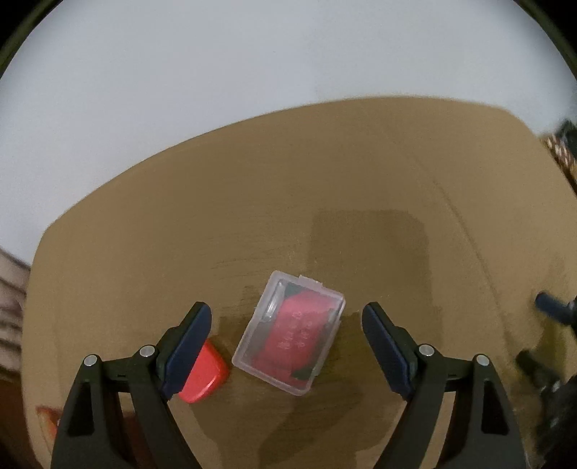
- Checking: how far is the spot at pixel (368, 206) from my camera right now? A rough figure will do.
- 17 centimeters
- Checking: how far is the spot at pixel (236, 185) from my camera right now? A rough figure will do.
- 20 centimeters
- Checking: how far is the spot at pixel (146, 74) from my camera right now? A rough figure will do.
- 16 centimeters
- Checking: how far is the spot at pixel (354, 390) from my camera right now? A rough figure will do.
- 11 centimeters
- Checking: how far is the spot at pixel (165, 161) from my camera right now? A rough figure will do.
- 24 centimeters
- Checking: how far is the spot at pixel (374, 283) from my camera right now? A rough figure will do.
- 14 centimeters
